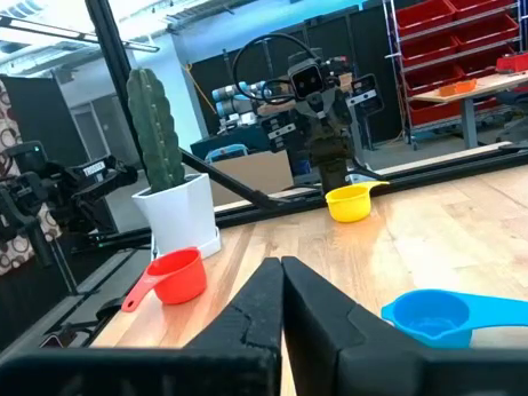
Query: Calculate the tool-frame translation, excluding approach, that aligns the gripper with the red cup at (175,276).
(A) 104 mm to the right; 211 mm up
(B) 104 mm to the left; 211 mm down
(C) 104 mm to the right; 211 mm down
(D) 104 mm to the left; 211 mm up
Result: B
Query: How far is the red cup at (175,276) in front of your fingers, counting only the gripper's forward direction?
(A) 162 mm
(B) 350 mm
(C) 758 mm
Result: B
